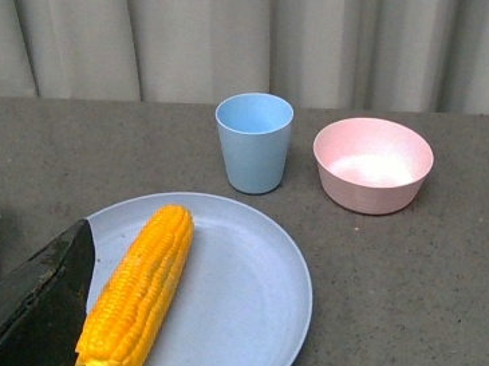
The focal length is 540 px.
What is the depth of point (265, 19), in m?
0.659
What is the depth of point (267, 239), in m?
0.466
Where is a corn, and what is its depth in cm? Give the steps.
Pixel: (135, 292)
Opposite edges: (109, 281), (168, 310)
Span in pixels = √((168 - 109)² + (310 - 281)²) = 66 px
Real span ≈ 4.8 cm
Distance from the camera = focal length × real span / span in pixels = 540 × 4.8 / 66 = 39.3 cm
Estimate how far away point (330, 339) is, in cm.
40.2
